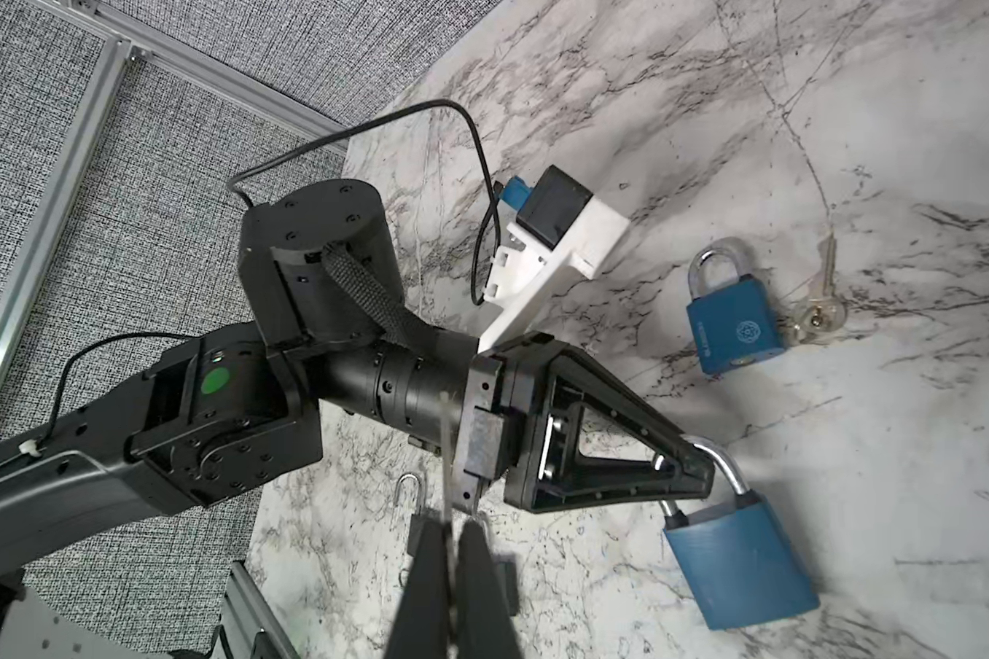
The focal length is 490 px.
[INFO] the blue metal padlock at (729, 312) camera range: 23.9 cm
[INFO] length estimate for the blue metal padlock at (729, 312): 6.6 cm
